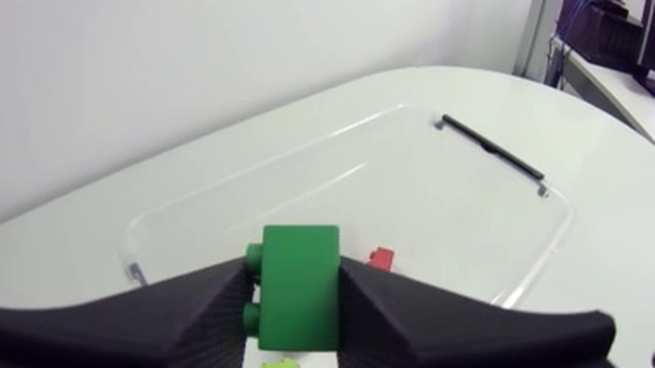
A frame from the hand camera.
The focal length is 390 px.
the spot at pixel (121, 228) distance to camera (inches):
16.9
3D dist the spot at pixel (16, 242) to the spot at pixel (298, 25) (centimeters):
54.5
